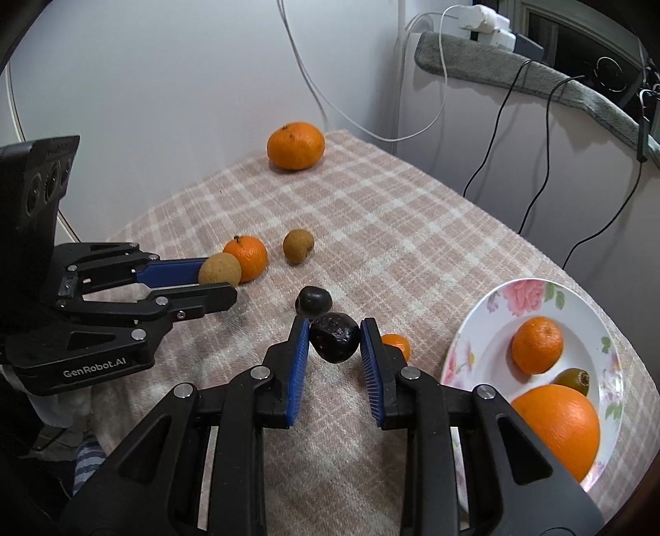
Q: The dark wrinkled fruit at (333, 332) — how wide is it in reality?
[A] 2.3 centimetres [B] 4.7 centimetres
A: A
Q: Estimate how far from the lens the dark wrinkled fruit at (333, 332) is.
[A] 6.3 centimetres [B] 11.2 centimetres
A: B
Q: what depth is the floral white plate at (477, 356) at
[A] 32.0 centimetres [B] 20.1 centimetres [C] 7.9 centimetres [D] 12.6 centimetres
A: D
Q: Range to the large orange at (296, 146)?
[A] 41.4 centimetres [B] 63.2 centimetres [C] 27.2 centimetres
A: C
